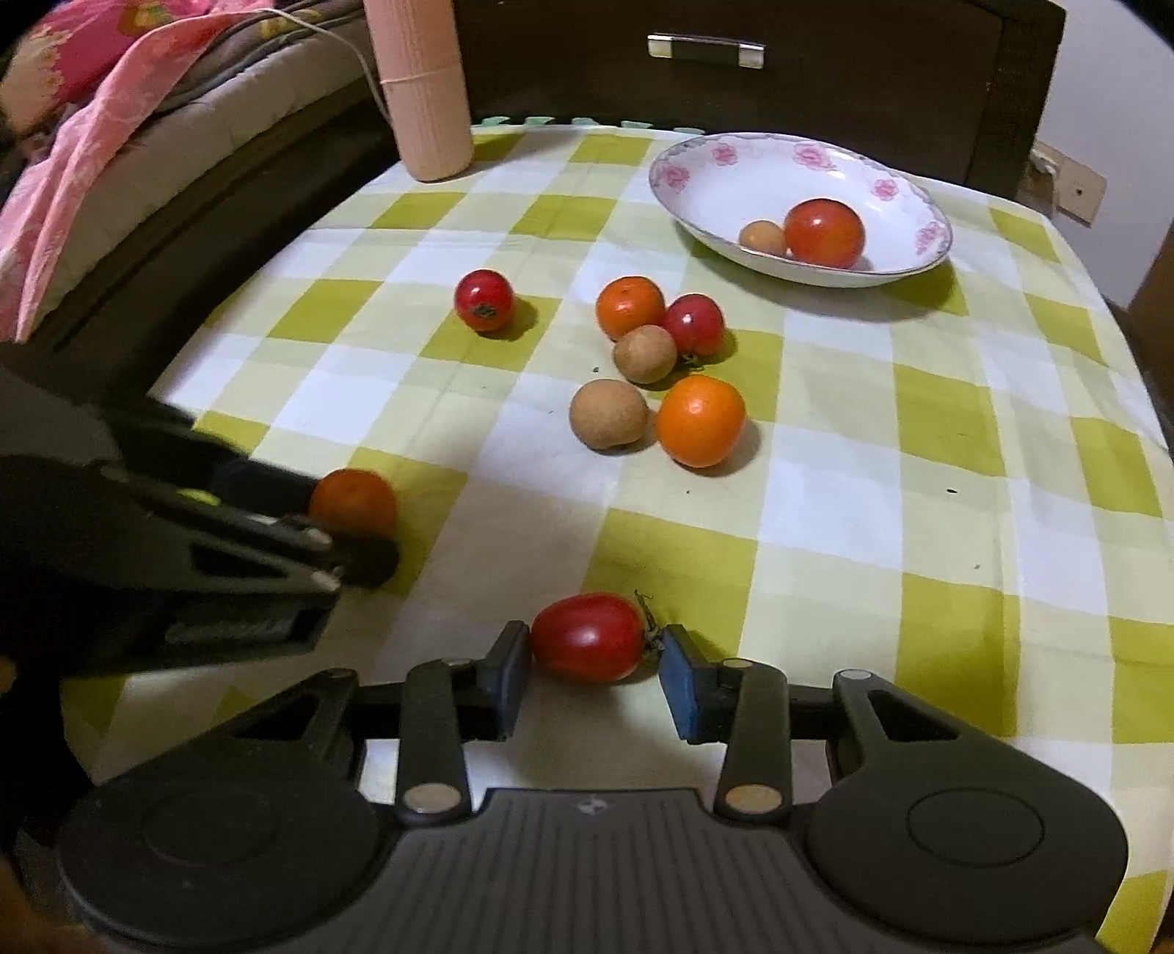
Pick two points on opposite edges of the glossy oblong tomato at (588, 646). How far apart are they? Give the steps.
Actual size ~ 2.3 cm
Endpoints: (588, 593), (588, 682)
Apparent size = 682 - 593 = 89 px
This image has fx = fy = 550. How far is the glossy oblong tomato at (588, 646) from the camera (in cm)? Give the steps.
Distance = focal length * actual size / apparent size = 550 * 2.3 / 89 = 14.2 cm
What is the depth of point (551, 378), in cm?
23.2
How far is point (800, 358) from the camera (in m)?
0.231
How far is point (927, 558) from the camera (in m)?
0.175
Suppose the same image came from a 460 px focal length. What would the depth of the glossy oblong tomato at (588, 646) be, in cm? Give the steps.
Distance = focal length * actual size / apparent size = 460 * 2.3 / 89 = 11.9 cm
